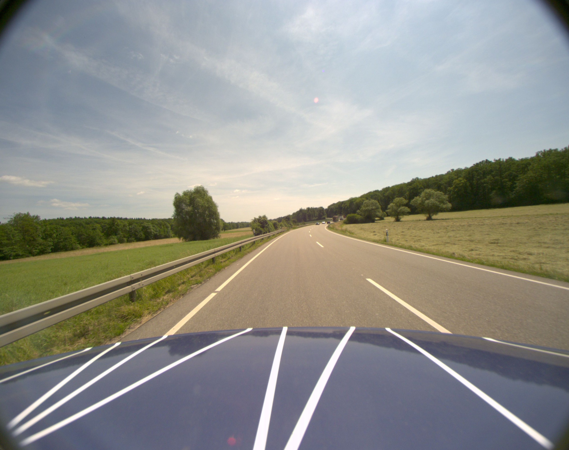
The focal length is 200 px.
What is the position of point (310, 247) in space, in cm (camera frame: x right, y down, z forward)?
(178, 146, 1411)

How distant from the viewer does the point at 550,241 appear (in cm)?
1700

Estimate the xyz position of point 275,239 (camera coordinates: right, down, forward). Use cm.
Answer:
(-114, 136, 2221)

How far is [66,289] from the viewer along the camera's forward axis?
9.89m

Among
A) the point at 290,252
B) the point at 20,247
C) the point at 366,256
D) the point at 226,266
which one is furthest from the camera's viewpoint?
the point at 20,247

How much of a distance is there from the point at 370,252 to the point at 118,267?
59.4 ft

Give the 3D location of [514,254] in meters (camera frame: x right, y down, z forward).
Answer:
(14.82, 1.80, 12.93)

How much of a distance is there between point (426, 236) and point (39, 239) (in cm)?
11965

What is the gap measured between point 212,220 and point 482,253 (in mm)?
53155

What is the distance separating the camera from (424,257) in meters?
9.39

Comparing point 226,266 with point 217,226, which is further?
point 217,226

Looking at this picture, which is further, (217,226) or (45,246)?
(45,246)

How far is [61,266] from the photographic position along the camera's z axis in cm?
2058

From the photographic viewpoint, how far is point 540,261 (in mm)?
11094

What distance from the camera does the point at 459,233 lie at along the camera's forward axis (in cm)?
2949

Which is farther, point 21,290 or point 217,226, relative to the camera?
point 217,226

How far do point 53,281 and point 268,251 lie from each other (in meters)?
13.1

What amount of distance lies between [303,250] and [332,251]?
188 centimetres

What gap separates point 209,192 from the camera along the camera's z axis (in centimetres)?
5922

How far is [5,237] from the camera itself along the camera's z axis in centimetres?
6345

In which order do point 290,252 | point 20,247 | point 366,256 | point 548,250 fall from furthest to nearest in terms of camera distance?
point 20,247
point 548,250
point 290,252
point 366,256

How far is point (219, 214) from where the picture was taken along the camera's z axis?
5681 cm

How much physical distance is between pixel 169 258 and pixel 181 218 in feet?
119
